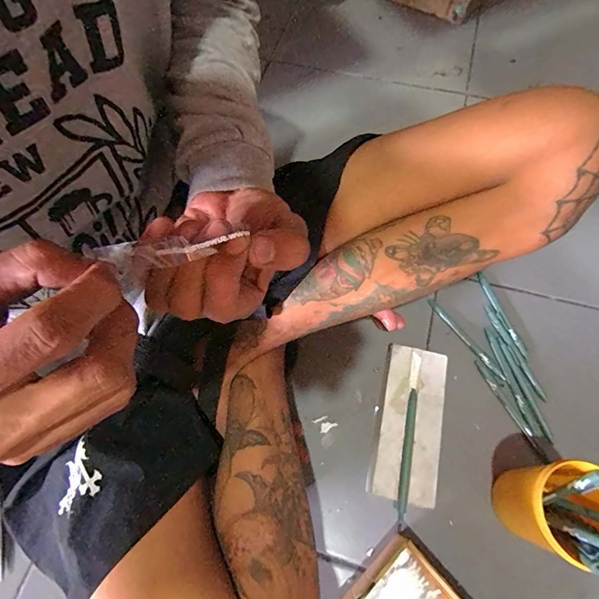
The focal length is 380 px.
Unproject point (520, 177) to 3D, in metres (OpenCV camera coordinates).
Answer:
(0.176, -0.097, 0.296)

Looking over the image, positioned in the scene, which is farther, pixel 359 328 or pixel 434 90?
pixel 434 90

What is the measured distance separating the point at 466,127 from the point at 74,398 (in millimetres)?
343

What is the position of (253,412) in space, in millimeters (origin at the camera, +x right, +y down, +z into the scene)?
(-48, 118, 397)

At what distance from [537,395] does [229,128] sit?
19.31 inches

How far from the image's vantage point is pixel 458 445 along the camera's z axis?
1.578 feet

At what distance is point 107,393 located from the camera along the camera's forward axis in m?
0.17

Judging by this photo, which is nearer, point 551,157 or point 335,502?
point 551,157

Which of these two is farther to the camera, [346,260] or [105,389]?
[346,260]

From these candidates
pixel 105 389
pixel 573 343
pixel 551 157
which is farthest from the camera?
pixel 573 343

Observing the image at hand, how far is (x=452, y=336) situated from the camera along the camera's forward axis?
53.2 centimetres

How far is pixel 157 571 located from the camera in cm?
29.2

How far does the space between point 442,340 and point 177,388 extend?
357 millimetres

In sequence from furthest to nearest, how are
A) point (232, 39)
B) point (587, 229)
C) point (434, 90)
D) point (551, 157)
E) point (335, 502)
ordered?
point (434, 90)
point (587, 229)
point (335, 502)
point (232, 39)
point (551, 157)

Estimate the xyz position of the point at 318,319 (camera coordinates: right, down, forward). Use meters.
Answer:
(0.020, 0.021, 0.397)

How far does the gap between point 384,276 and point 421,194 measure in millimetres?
81

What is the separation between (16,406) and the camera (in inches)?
6.06

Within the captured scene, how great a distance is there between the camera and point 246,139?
29.4cm

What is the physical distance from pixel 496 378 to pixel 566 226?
258 mm

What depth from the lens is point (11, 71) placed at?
0.623ft

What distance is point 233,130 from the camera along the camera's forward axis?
0.955ft

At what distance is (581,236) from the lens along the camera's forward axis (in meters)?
0.59

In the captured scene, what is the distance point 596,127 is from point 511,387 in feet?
1.10
